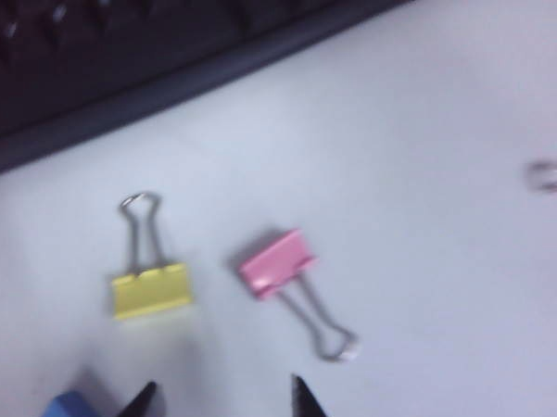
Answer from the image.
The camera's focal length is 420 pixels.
TCP approach offset of the yellow clip at (156,289):
50 mm.
the yellow clip at (156,289) horizontal side vs hand:
Left.
end effector tip to the pink clip at (285,259) distance:
63 mm.
